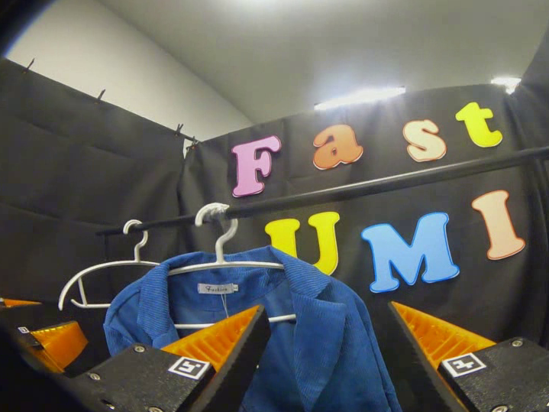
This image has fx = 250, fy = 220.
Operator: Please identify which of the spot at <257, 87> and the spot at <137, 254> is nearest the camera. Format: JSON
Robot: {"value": "spot at <137, 254>"}
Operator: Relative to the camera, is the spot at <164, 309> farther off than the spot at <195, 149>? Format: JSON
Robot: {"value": false}
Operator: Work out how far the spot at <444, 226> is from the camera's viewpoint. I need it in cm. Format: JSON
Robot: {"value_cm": 74.1}
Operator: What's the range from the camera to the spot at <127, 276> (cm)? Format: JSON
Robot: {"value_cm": 88.4}
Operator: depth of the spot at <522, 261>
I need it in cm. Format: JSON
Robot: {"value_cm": 51.5}
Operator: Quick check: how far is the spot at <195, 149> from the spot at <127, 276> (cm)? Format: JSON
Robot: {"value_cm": 88.9}
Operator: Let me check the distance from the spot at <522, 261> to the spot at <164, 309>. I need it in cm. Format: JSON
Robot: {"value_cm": 105.6}
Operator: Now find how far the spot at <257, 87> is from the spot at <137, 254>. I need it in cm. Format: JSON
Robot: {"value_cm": 282.9}
